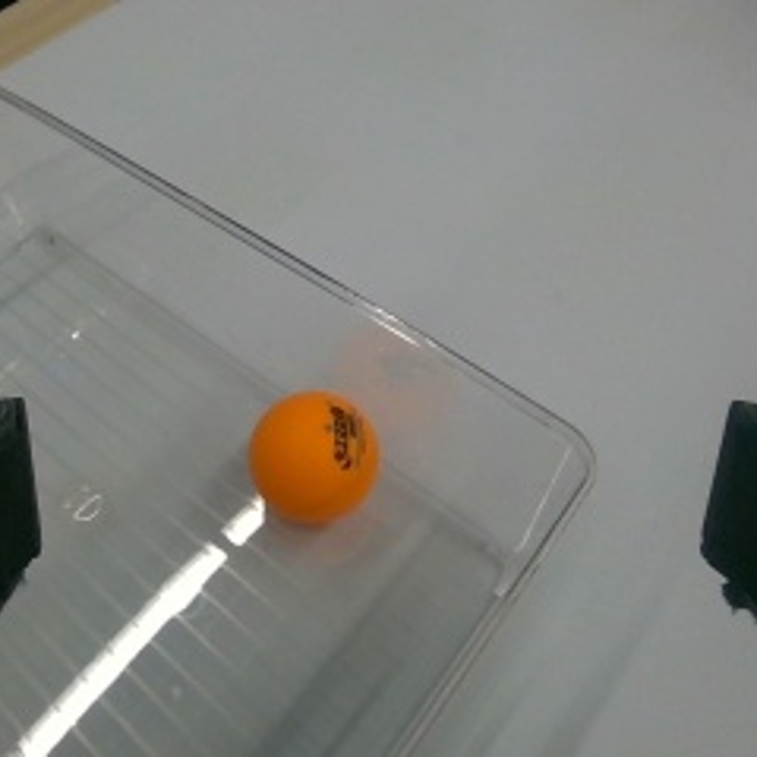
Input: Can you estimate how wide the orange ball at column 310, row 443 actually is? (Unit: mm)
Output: Something like 37 millimetres.
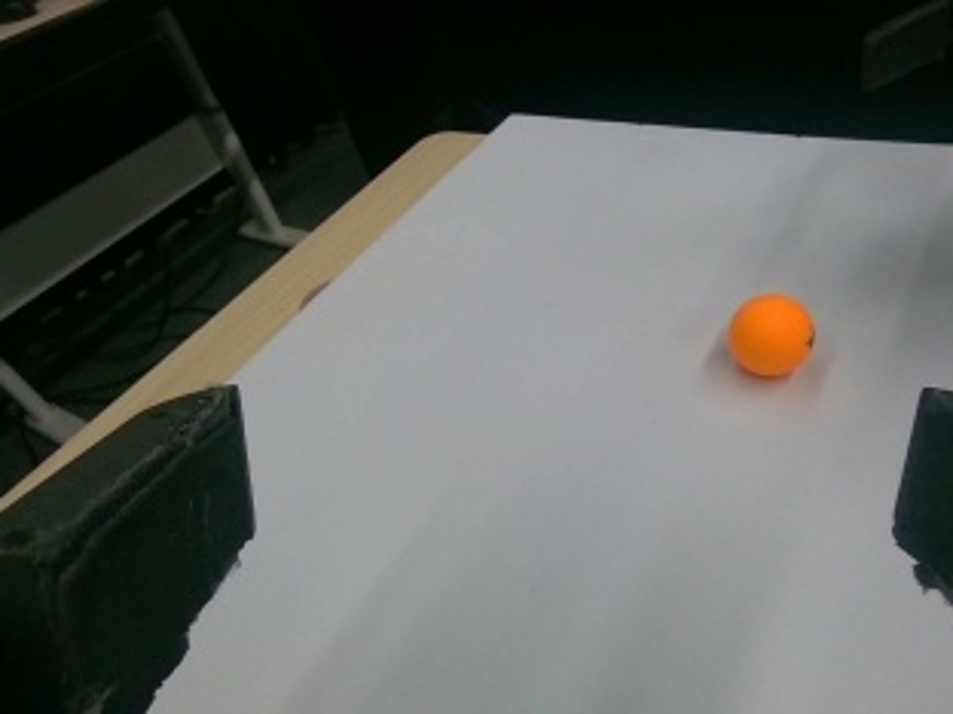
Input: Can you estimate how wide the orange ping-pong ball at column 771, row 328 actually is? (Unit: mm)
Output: Something like 39 millimetres.
